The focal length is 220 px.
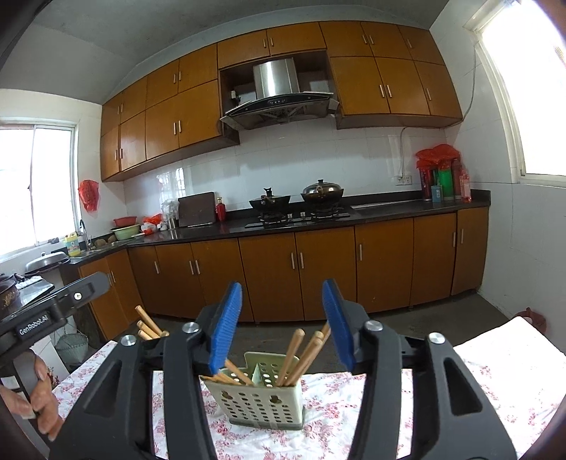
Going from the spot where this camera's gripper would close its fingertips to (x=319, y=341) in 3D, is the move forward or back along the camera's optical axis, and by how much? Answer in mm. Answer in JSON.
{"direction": "forward", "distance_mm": 31}

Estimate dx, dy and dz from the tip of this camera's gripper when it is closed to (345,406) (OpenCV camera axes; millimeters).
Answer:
(108, 271, 146)

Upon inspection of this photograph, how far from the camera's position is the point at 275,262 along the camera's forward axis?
1.420 m

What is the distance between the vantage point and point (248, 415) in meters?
0.247

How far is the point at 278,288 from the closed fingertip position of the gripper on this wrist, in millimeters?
1375

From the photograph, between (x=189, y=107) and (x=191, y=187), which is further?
(x=191, y=187)

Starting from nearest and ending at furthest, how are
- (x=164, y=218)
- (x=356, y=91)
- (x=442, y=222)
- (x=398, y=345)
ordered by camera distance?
(x=398, y=345) < (x=442, y=222) < (x=356, y=91) < (x=164, y=218)

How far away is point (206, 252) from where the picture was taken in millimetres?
1478

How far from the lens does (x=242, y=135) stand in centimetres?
186.5

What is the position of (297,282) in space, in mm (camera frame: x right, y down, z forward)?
(98, 350, 1426)

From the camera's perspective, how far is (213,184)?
1986mm

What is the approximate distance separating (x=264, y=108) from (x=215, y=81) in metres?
0.549

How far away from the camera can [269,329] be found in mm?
1523

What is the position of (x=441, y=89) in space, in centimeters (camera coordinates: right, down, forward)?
(132.5, -117.3, 116.5)

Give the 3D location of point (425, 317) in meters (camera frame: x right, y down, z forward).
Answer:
(1.036, 0.634, 1.239)

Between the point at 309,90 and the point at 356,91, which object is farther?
the point at 309,90

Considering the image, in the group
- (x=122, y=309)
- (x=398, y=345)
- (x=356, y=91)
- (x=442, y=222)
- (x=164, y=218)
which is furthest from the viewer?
(x=164, y=218)

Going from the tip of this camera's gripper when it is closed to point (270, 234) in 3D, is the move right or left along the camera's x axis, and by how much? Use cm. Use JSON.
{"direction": "left", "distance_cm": 8.0}

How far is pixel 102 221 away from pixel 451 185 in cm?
347.3

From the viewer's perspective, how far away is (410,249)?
1.271 meters

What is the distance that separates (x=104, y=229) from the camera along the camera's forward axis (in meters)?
1.837

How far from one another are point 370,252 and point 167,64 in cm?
243.7

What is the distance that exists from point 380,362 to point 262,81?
1.858m

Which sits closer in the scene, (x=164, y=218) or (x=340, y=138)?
(x=340, y=138)

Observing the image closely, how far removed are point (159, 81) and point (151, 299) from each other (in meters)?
2.075

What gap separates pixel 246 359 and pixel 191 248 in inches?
53.24

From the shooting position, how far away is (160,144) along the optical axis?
1.604m
